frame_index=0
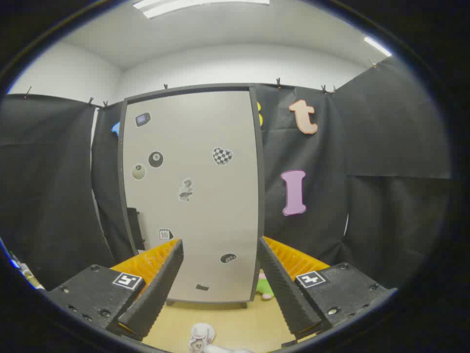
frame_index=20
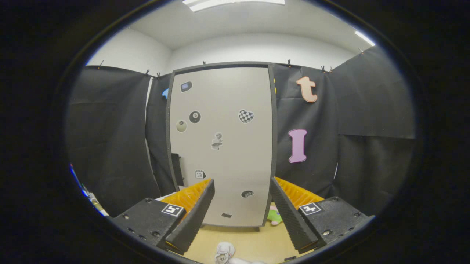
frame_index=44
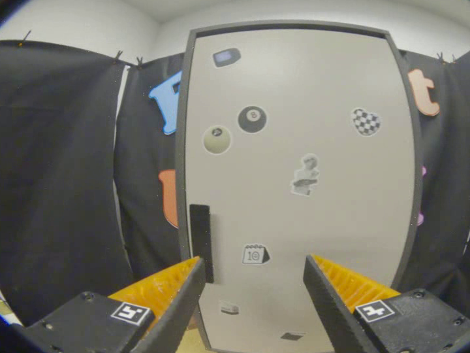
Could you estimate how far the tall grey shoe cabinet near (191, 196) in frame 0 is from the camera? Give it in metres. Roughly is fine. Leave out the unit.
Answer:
0.38
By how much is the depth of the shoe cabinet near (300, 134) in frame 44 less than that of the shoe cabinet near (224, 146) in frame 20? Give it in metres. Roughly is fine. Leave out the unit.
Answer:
0.09
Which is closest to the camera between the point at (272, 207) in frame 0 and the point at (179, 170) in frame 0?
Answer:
point at (179, 170) in frame 0
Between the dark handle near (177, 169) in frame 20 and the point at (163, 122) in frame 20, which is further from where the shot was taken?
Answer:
point at (163, 122) in frame 20
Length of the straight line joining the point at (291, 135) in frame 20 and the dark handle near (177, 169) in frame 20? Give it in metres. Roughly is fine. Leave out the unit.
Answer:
0.86
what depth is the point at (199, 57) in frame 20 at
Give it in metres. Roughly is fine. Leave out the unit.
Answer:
1.12
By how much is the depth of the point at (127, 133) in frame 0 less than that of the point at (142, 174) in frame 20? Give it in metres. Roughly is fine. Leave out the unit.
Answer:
0.47
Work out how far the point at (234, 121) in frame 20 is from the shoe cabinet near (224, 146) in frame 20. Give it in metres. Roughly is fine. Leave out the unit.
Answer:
0.10
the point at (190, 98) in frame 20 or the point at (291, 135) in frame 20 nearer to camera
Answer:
point at (190, 98) in frame 20
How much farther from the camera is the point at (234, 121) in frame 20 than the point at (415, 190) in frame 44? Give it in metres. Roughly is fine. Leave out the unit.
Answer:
0.13
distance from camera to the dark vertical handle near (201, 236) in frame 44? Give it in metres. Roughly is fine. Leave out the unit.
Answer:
0.31
